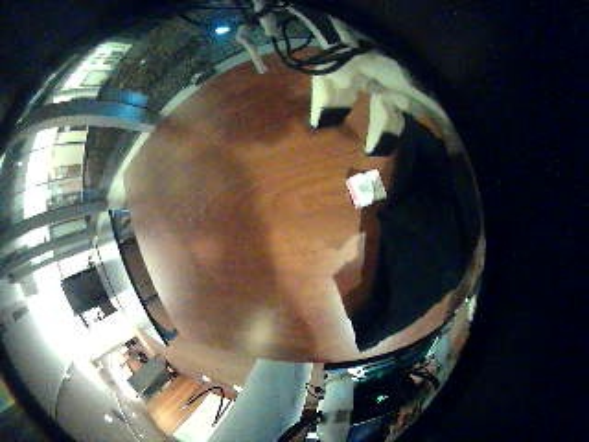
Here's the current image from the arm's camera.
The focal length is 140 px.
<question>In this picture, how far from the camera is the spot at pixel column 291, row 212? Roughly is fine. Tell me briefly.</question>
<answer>The spot at pixel column 291, row 212 sits 17cm from the camera.</answer>
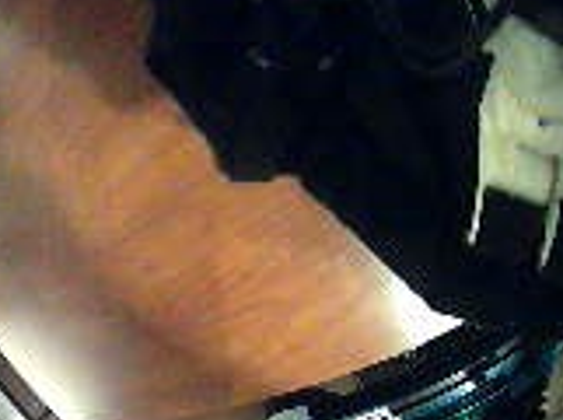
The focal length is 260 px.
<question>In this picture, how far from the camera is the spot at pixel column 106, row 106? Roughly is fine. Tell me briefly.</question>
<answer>The spot at pixel column 106, row 106 sits 19cm from the camera.</answer>
